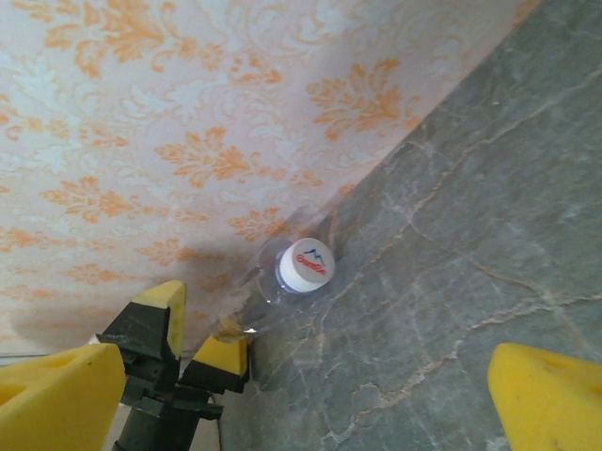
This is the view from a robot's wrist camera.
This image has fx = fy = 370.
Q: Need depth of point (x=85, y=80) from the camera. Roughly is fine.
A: It's about 16 cm away.
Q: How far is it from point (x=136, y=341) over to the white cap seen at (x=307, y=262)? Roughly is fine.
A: I get 15 cm.
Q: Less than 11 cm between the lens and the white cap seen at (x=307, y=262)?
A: no
